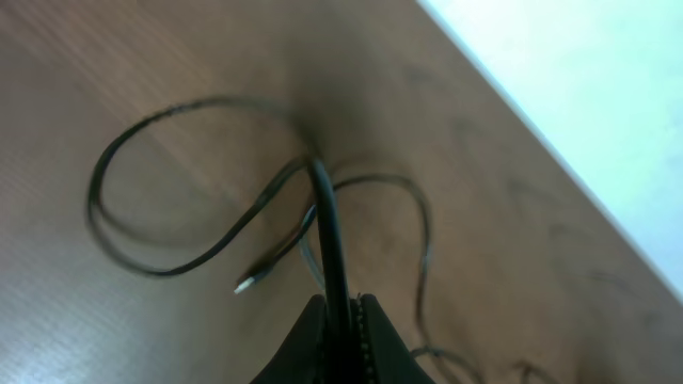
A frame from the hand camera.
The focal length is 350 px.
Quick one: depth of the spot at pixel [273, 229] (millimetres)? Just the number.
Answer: 307
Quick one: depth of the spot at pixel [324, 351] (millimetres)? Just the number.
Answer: 75
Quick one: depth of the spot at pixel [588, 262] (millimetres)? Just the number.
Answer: 492
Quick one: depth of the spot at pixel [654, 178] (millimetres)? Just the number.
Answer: 450
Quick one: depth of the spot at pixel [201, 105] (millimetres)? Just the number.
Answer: 297
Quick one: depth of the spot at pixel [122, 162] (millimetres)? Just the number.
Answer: 265
